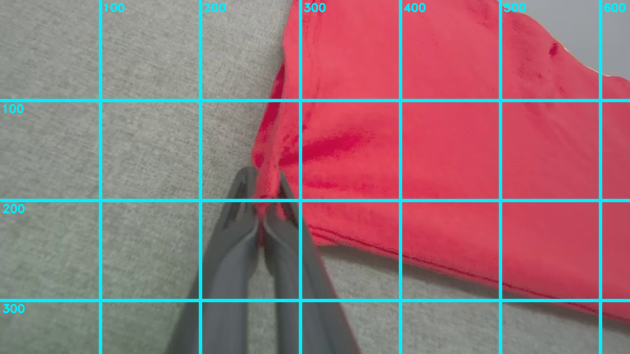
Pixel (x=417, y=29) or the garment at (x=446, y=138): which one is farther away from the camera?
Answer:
pixel (x=417, y=29)
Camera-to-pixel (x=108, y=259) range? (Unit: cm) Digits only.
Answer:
8.9
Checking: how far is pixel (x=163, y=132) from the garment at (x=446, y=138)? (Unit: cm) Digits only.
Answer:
13.9
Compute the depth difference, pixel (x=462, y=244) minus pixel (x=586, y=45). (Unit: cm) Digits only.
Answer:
-58.1
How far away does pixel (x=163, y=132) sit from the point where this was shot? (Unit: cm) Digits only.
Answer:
11.5
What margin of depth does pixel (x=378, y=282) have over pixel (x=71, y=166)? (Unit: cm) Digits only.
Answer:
2.5
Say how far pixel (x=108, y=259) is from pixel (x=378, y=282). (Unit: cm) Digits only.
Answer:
8.7
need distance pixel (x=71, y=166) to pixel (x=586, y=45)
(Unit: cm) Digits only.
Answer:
92.9
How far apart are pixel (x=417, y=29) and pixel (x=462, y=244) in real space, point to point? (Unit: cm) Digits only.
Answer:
15.6
